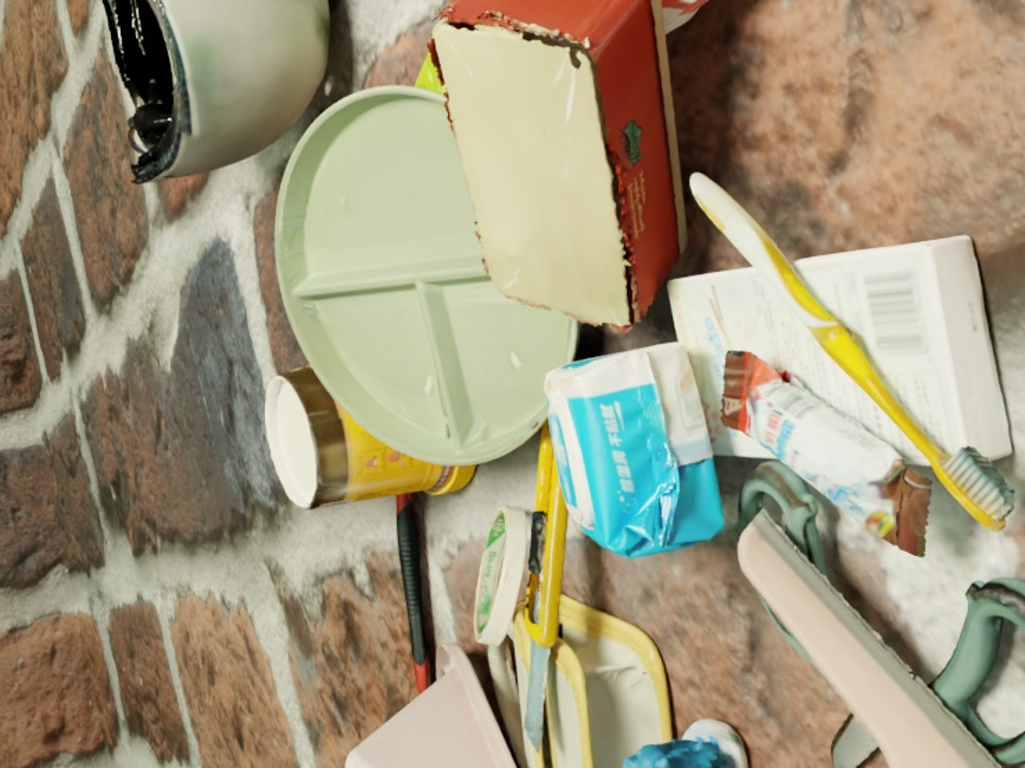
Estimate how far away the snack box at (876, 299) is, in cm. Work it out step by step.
Opposite edges: (675, 335), (993, 335)
Real span ≈ 13.4 cm
Apparent span = 993 − 675 = 318 px
Focal length ≈ 1270 px
Depth = focal length × real span ÷ apparent span = 1270 × 13.4 ÷ 318 = 53.5 cm
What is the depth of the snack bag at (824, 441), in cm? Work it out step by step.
Opposite edges: (723, 381), (927, 519)
Real span ≈ 9.8 cm
Apparent span = √((927 − 723)² + (519 − 381)²) = 246 px
Depth = focal length × real span ÷ apparent span = 1270 × 9.8 ÷ 246 = 50.6 cm
